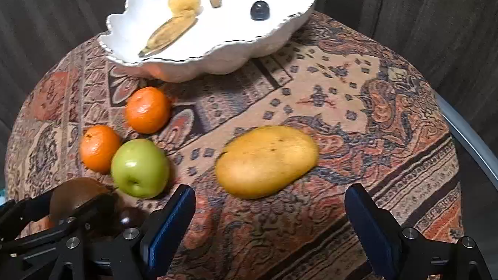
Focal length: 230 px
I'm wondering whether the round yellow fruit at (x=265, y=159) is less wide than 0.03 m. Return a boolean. false
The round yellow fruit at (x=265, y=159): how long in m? 0.071 m
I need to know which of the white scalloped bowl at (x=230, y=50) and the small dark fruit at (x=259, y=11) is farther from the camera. the small dark fruit
